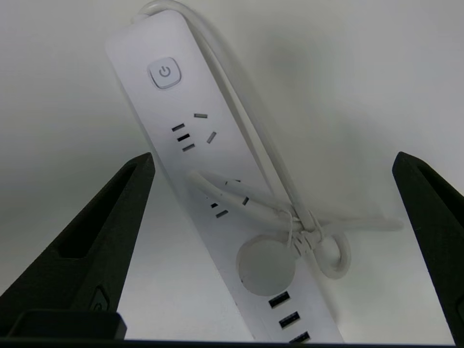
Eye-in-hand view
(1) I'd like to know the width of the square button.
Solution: Probably around 0.6 inches.
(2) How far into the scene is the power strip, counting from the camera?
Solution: Somewhere near 7.1 inches.
